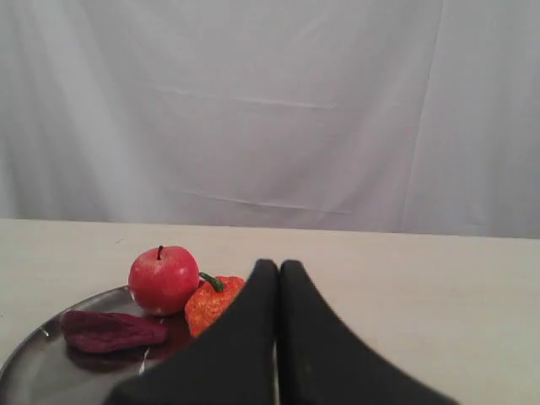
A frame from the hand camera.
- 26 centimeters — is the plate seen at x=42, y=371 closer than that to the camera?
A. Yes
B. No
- B.
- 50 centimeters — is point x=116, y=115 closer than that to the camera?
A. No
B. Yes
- A.
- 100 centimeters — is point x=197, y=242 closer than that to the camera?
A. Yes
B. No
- A.
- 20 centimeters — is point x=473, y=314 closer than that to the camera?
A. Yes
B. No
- B.
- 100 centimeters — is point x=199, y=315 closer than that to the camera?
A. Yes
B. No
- A.
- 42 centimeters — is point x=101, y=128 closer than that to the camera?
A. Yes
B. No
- B.
